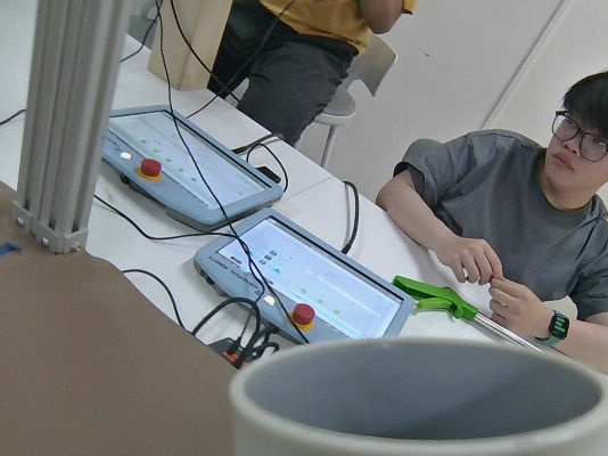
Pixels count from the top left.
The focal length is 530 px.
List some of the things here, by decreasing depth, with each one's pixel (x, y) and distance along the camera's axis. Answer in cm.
- white chair: [371, 65], 164.7 cm
- black smartwatch: [559, 324], 97.8 cm
- green grabber tool: [427, 296], 93.2 cm
- tablet with red button: [162, 155], 86.2 cm
- tablet with red button: [306, 287], 77.0 cm
- aluminum profile post: [77, 43], 39.8 cm

